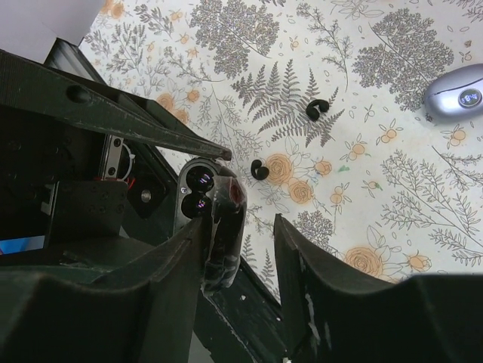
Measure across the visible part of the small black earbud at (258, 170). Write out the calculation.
Actual size ≈ 2.6 cm
Opposite edges: (252, 163), (265, 177)
Apparent size = sqrt((265 - 252)^2 + (177 - 163)^2) = 19 px
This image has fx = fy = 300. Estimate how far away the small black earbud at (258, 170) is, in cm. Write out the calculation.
Depth = focal length * actual size / apparent size = 300 * 2.6 / 19 = 41.1 cm
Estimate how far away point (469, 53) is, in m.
0.291
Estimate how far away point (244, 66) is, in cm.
40.4
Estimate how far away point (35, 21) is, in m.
0.543
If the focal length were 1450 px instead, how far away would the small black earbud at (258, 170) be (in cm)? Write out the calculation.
Depth = focal length * actual size / apparent size = 1450 * 2.6 / 19 = 198.4 cm
